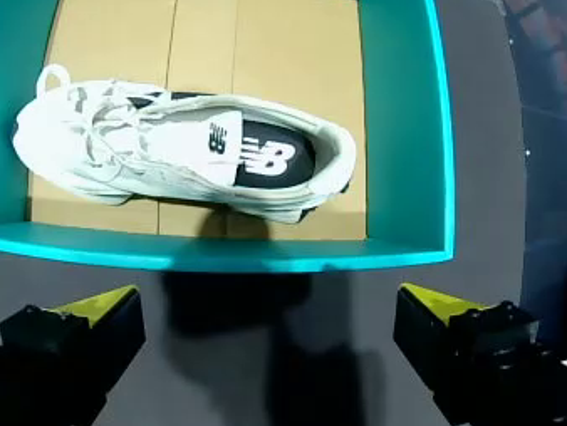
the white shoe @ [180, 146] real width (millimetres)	75
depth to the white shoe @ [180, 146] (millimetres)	244
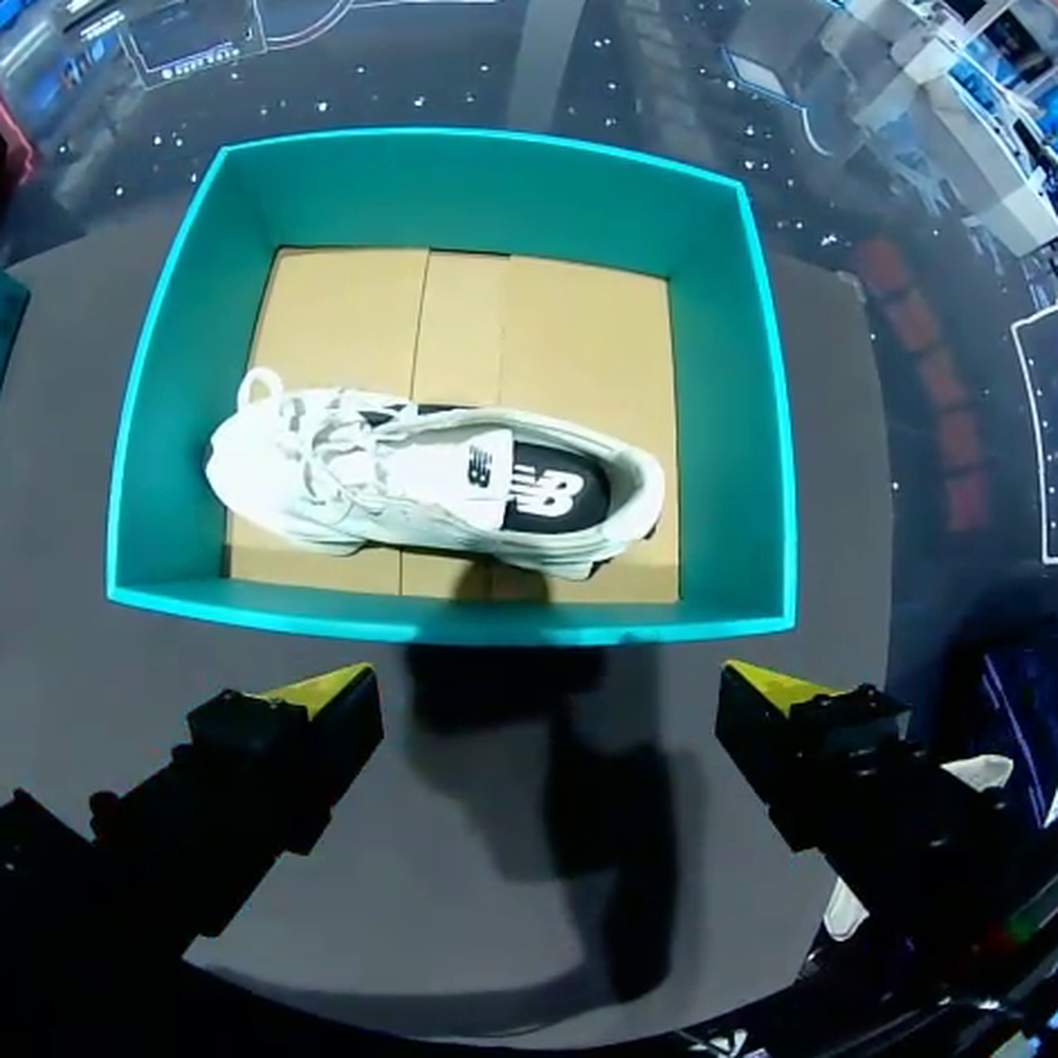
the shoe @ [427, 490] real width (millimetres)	73
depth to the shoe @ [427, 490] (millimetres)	243
